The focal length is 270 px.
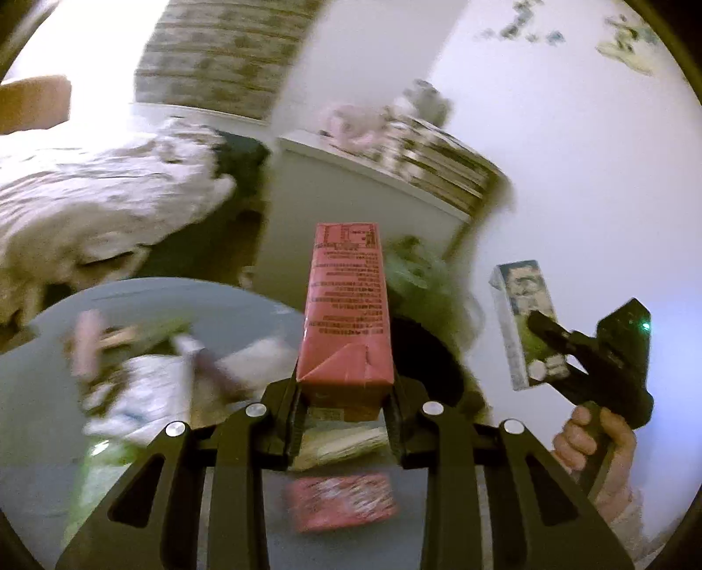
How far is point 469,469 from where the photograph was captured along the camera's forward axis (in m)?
0.049

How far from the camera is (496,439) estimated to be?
63mm

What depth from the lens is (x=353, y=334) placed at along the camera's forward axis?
0.278ft

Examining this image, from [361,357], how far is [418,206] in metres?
0.716

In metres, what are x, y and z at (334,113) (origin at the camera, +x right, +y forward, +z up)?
(-0.074, 1.422, 1.120)

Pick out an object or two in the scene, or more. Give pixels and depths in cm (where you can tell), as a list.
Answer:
- round grey table (53, 351)
- white wall (592, 154)
- red drink carton (347, 316): 8.8 cm
- rumpled quilt (88, 206)
- red packet (342, 502): 17.3 cm
- milk carton (522, 320)

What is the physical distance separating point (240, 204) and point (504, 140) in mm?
1340

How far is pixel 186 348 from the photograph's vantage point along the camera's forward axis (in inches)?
9.64

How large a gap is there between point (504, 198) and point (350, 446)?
754 millimetres

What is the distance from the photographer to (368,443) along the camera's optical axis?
0.234 meters

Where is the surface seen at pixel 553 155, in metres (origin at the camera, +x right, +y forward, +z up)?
(0.538, 0.478, 0.356)

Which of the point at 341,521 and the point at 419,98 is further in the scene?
the point at 419,98

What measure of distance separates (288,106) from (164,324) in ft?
5.703

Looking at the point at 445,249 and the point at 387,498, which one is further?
the point at 445,249

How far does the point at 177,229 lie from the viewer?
700mm

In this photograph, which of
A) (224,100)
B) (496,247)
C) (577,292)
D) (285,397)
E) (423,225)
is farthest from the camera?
(224,100)

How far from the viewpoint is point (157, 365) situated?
18.6 centimetres

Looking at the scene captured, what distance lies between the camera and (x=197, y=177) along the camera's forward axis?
871 mm
